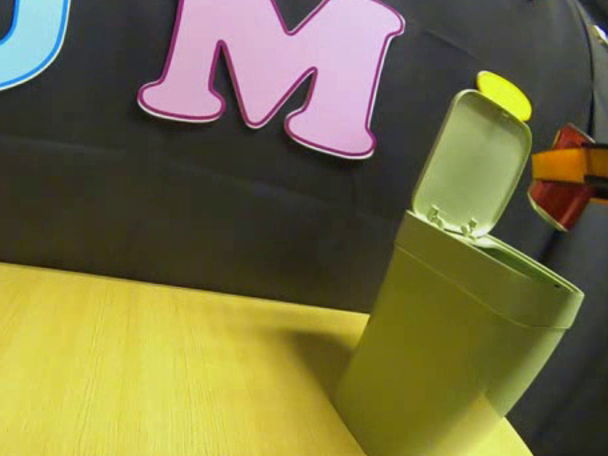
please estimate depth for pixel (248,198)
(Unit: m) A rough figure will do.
0.64 m.
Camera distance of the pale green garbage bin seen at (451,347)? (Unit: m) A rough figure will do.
0.39 m.
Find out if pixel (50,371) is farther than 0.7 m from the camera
No.
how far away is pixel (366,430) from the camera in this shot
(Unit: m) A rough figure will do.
0.47 m.
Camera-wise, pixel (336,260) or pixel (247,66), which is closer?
Pixel (247,66).
